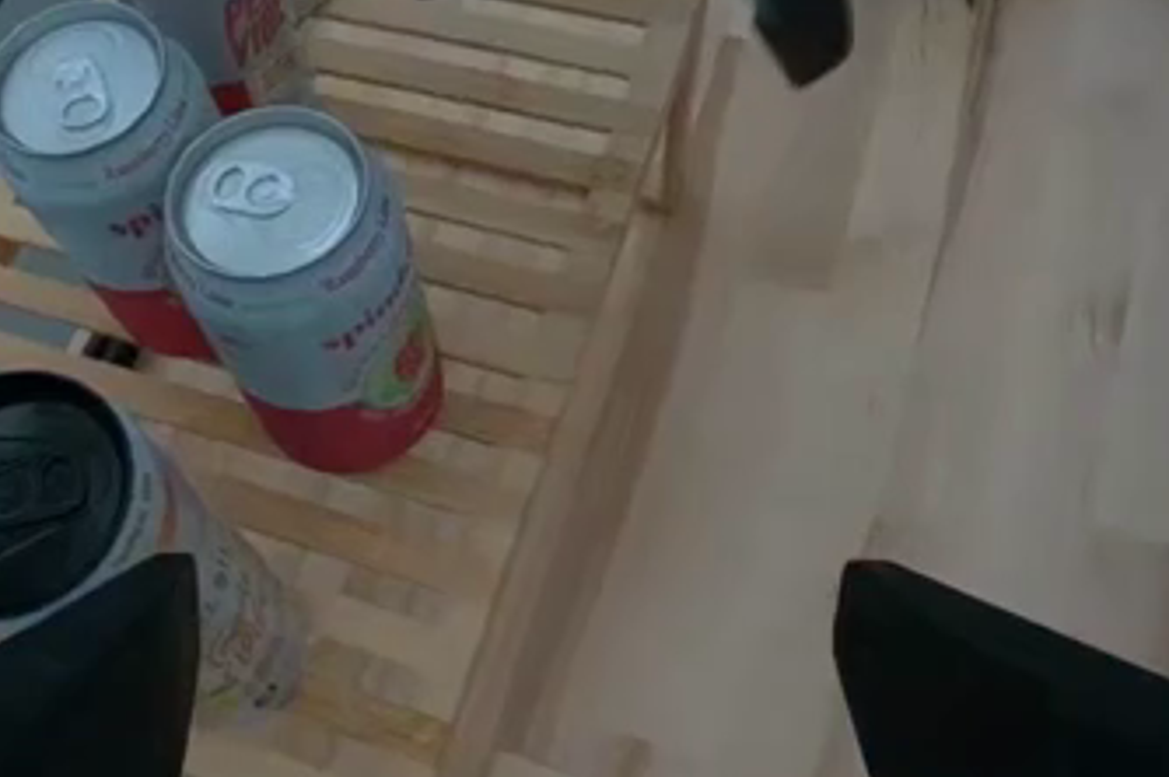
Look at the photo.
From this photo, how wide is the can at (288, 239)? 5.7 centimeters
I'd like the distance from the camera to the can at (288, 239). 28.6 centimeters
